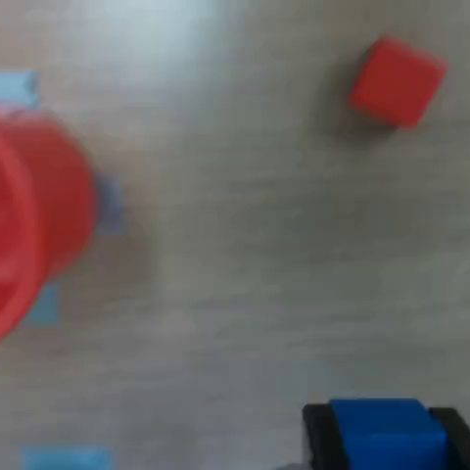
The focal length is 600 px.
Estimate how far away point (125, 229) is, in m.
0.259
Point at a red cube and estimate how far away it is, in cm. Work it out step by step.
Position in the image: (399, 82)
Edge pixels: (364, 68), (431, 99)
Apparent size = √((431 - 364)² + (99 - 68)²) = 74 px
Physical size ≈ 2.6 cm
Depth = focal length · physical size / apparent size = 600 · 2.6 / 74 = 21.1 cm
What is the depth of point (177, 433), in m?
0.280
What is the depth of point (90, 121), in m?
0.249
